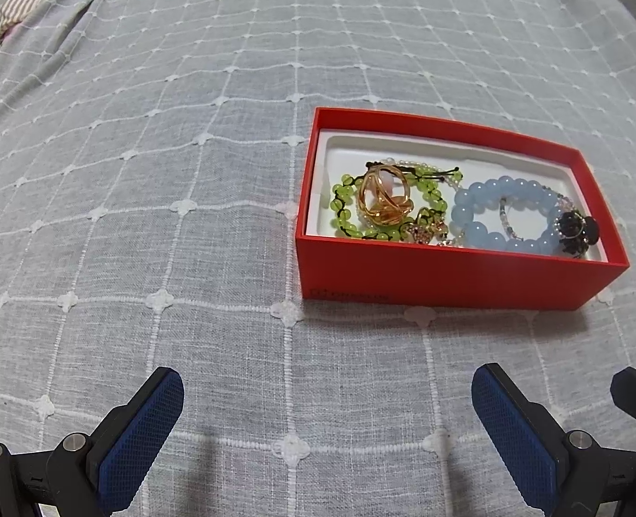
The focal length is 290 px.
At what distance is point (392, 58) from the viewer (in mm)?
348

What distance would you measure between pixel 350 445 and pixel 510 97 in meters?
0.397

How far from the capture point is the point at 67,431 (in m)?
0.125

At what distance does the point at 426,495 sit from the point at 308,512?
0.054 metres

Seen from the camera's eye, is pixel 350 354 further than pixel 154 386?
Yes

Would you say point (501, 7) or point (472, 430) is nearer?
point (472, 430)

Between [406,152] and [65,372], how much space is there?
0.235 meters

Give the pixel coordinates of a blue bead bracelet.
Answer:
(501, 212)

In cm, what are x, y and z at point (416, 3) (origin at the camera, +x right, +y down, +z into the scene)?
(17.6, -47.3, 46.7)

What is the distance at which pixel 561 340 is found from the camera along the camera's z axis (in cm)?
15.8

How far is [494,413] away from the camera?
8.6cm

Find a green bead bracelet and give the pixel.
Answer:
[344,203]

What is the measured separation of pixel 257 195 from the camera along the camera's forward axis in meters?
0.213

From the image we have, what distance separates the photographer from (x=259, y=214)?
204mm

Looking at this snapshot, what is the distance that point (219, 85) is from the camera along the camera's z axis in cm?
30.4

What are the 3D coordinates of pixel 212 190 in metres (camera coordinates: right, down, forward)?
(-0.072, -0.046, 0.217)

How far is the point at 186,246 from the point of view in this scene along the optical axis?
19.2 centimetres

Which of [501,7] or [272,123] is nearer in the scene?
[272,123]

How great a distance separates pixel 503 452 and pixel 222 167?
0.232 m
